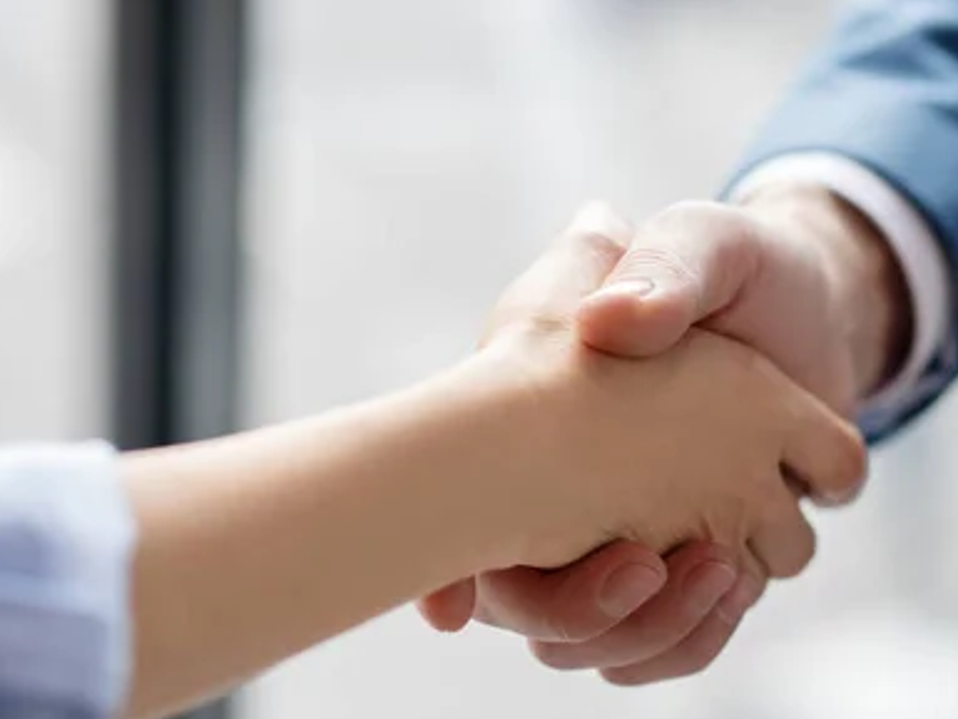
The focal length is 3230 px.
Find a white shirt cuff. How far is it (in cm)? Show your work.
Position in the image: (911, 267)
Opposite edges: (829, 153), (939, 384)
Apparent size = sqrt((939 - 829)^2 + (384 - 153)^2) = 256 px
Actual size: about 7.8 cm
Distance = focal length * actual size / apparent size = 3230 * 7.8 / 256 = 98.4 cm
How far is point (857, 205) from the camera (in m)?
0.982
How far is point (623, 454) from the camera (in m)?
0.886
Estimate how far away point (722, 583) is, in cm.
90.2
